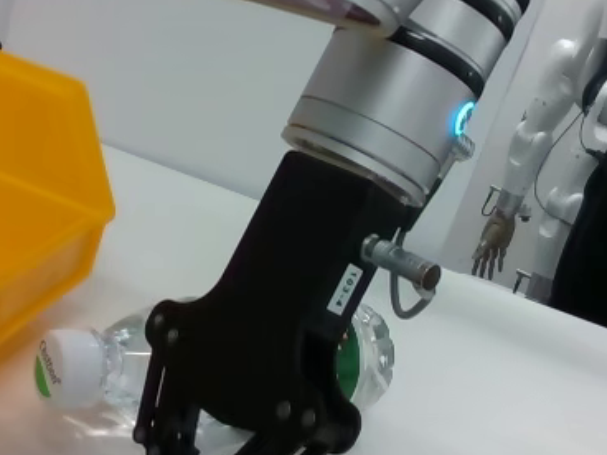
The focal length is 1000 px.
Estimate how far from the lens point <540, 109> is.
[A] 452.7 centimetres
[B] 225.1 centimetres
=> [B] 225.1 centimetres
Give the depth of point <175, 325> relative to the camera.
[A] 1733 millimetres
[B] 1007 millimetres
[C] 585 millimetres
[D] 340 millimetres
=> [D] 340 millimetres
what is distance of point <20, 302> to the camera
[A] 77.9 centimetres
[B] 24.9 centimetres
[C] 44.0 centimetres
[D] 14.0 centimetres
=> [C] 44.0 centimetres
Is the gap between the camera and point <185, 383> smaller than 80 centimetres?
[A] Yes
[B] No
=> [A] Yes
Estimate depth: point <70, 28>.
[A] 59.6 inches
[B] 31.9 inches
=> [B] 31.9 inches
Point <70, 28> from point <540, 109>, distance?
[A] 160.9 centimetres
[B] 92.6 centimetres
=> [A] 160.9 centimetres
